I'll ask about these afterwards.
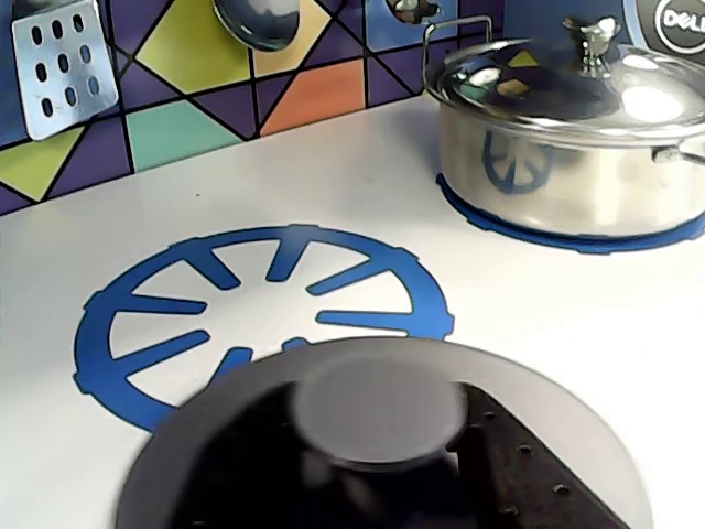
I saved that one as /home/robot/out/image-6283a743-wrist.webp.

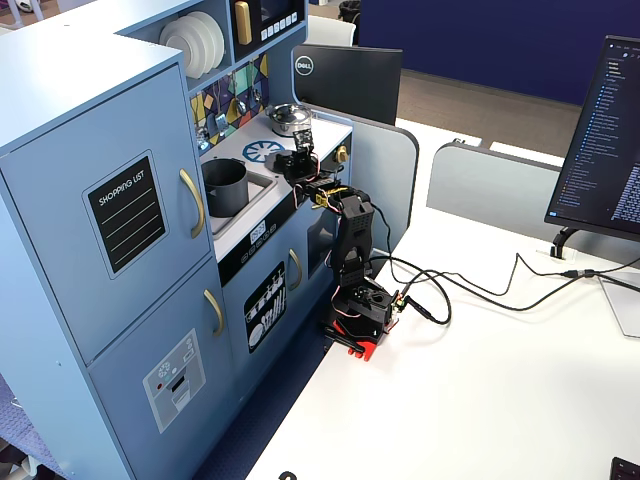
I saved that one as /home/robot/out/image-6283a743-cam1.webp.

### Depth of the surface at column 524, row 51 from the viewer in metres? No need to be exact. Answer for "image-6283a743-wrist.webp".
0.24 meters.

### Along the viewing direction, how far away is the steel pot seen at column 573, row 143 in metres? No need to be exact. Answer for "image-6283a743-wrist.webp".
0.20 meters.

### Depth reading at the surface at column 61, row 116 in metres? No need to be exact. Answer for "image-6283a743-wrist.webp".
0.24 meters.

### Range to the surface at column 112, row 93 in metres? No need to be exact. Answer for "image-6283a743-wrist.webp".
0.25 meters.

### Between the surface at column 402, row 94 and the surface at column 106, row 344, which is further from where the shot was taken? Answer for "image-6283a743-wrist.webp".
The surface at column 402, row 94.

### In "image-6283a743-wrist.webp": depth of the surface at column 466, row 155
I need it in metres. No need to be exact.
0.23 meters.

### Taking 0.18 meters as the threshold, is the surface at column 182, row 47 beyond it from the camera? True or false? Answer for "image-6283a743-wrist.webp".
True.

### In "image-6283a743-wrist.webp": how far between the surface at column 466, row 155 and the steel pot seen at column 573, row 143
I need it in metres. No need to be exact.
0.04 meters.

